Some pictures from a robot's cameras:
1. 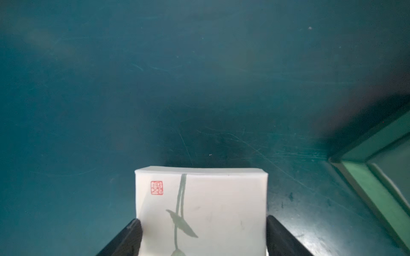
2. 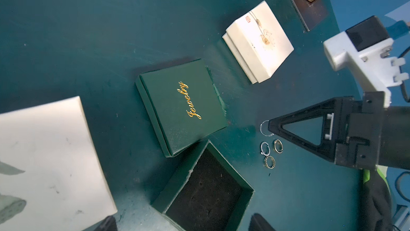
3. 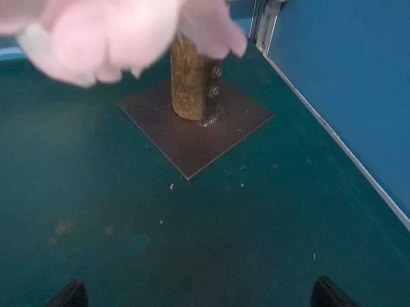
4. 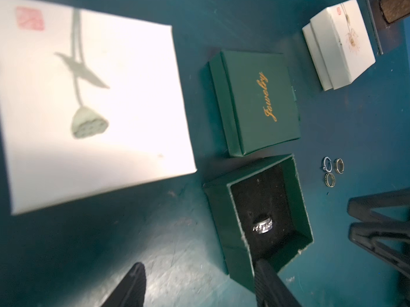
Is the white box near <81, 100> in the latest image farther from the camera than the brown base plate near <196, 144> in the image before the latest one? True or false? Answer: False.
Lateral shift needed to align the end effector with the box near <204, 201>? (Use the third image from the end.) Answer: 2 centimeters right.
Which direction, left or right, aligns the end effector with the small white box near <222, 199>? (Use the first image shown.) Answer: Right.
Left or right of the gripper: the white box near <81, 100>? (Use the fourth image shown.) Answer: Left.
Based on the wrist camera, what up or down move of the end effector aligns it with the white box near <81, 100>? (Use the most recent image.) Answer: 6 centimeters up.
